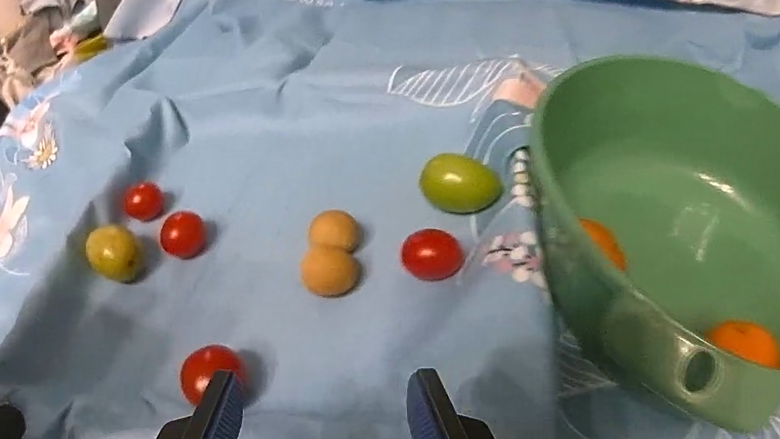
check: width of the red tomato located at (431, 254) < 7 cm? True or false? true
